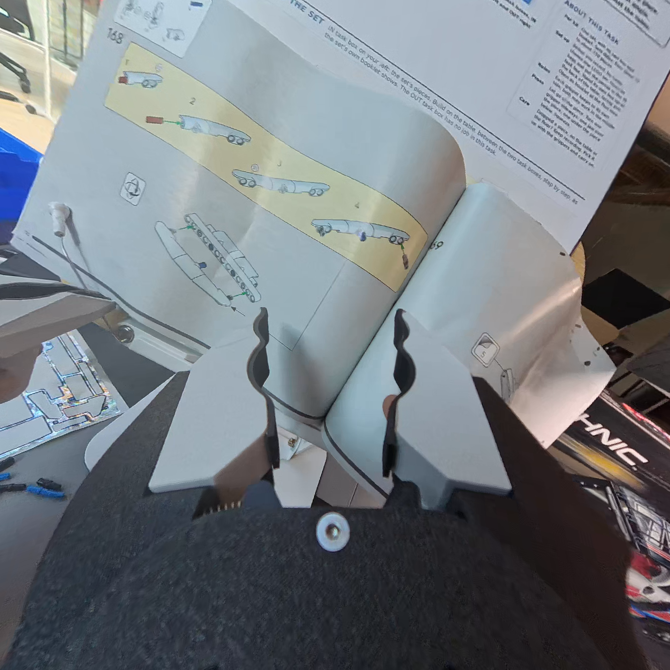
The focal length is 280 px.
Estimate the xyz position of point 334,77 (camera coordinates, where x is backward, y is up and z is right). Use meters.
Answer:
(-0.178, 0.163, 0.000)

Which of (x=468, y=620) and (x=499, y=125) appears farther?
(x=499, y=125)

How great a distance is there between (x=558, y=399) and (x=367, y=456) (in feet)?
0.720

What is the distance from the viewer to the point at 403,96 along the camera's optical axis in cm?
18.8

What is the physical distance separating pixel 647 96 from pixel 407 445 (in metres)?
0.301

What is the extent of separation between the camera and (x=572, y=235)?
0.636 feet

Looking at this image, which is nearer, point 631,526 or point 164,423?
point 164,423

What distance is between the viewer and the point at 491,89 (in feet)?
0.624

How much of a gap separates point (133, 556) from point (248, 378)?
47 millimetres

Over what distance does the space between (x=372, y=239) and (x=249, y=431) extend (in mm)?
140

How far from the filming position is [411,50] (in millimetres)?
189

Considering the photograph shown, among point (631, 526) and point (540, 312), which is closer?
point (540, 312)

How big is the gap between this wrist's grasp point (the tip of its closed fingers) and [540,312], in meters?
0.135

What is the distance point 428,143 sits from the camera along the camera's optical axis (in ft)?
0.543

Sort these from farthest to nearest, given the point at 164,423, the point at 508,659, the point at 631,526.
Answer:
the point at 631,526, the point at 164,423, the point at 508,659

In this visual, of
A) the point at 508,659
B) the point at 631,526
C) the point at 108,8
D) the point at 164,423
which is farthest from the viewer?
the point at 631,526

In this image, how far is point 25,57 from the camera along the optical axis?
99.13 inches

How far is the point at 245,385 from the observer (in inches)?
3.38

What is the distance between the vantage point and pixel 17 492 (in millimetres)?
222

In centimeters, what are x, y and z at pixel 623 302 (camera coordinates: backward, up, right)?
(-130.9, 15.2, 134.5)

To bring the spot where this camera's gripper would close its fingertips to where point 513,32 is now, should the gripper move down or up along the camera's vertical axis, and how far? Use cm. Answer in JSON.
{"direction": "up", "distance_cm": 19.1}

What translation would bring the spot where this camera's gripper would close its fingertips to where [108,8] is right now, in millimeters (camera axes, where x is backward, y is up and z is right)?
(-6, 169, -128)

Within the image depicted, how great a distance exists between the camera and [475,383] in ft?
0.286

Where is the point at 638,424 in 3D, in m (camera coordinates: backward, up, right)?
(-0.269, -0.085, 0.291)

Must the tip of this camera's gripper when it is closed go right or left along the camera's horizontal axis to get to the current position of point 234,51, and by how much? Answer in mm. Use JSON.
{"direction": "left", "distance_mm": 60}

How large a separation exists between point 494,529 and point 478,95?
0.821 ft

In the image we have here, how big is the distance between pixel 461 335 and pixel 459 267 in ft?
0.139
